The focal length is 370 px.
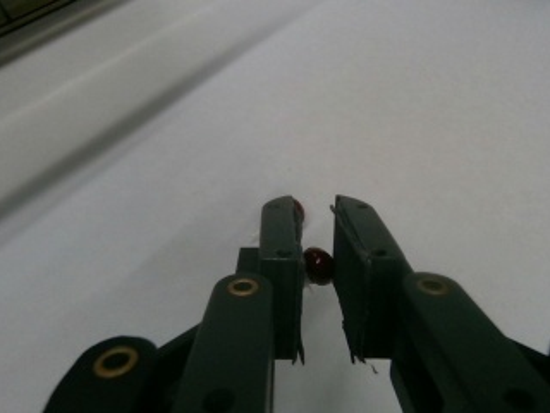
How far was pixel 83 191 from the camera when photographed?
14.1cm

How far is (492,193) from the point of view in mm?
155

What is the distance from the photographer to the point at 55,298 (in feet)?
0.403

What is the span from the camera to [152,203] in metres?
0.141

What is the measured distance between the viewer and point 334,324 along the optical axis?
0.126 metres

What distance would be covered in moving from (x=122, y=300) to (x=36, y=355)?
29 mm

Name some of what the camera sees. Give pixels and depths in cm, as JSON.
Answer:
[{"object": "tiny dark red bead", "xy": [317, 265], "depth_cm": 9.3}]

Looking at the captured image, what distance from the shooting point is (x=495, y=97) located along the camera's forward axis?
18.2cm

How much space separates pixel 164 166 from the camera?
149mm

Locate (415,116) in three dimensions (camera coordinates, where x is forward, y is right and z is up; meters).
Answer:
(0.172, 0.065, 0.042)

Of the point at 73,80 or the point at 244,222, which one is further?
the point at 73,80

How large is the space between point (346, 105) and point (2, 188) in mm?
144

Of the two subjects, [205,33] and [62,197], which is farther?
[205,33]

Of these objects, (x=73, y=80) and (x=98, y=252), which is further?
(x=73, y=80)

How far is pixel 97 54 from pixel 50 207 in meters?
0.080

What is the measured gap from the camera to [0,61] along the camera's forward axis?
167 mm

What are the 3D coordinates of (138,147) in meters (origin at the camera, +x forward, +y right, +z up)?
(0.152, -0.056, 0.024)

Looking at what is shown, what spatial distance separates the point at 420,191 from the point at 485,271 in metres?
0.038
